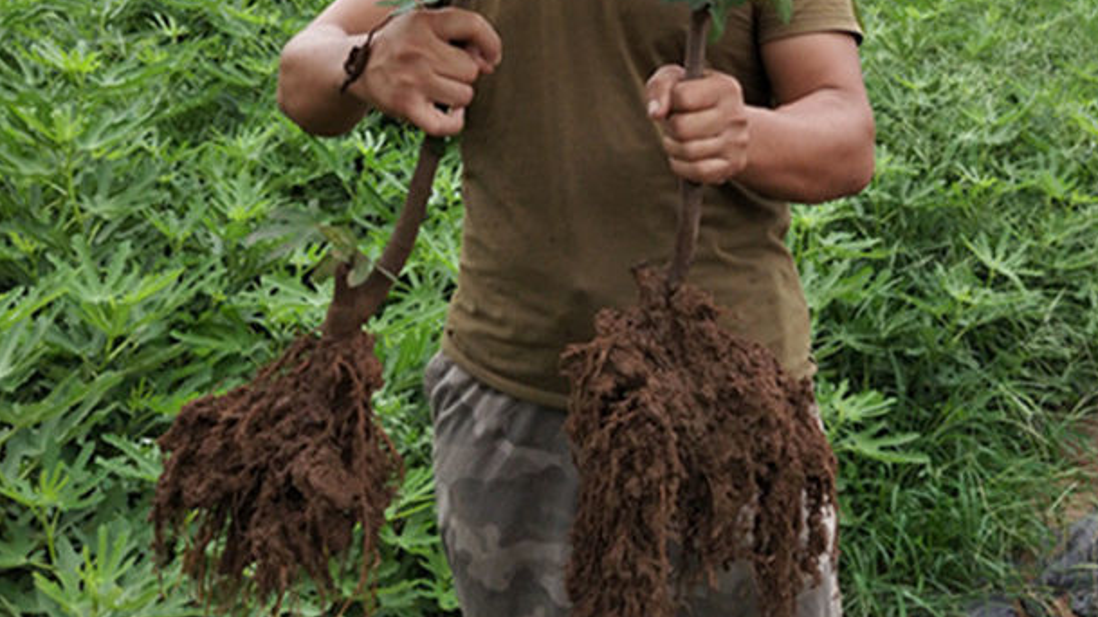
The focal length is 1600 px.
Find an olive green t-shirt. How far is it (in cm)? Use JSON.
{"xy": [597, 125], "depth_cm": 168.4}
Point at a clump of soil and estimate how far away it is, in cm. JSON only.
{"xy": [278, 471], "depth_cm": 138.9}
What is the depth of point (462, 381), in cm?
179.6
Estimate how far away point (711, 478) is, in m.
1.410
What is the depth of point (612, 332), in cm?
143.8
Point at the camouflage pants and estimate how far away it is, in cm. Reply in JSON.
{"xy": [530, 565], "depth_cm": 175.6}
